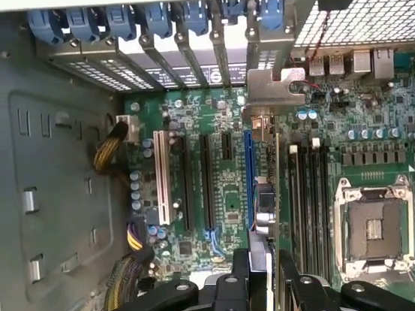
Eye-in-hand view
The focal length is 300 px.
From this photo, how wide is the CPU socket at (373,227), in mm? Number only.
77
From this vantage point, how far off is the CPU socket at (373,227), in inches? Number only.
11
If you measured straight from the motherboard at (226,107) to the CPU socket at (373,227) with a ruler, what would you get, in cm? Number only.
18
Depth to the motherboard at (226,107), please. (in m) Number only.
0.28
